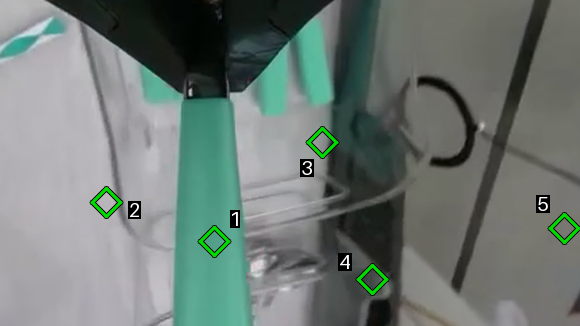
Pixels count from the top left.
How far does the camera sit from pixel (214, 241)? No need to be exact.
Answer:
9 centimetres
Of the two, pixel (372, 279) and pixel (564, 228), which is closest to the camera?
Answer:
pixel (372, 279)
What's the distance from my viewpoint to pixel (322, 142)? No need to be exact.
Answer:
34 centimetres
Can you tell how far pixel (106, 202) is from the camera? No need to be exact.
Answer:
30 centimetres
